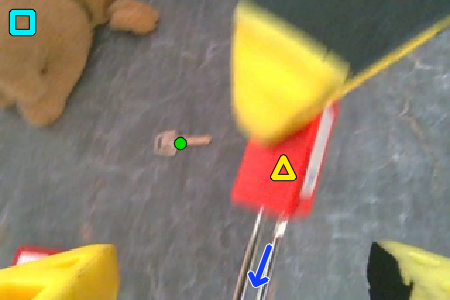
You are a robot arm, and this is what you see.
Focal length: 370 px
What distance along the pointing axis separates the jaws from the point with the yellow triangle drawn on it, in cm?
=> 2.5 centimeters forward.
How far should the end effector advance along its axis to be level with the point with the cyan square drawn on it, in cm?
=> 27.3 centimeters ahead.
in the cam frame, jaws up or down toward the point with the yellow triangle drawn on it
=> Up in the wrist-cam view.
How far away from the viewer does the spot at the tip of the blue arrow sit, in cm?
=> I'd say 25.0 centimeters.
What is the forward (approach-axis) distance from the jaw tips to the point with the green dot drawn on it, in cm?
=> Close to 21.8 centimeters.
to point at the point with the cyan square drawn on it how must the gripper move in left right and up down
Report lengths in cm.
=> Move 19.9 centimeters to the left and 1.1 centimeters up to align with the point with the cyan square drawn on it.
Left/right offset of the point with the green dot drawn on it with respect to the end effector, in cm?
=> Maybe 5.2 centimeters to the left.
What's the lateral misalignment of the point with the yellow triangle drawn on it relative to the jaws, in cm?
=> 1.3 centimeters to the right or so.
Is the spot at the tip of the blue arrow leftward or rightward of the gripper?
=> Right, no doubt.
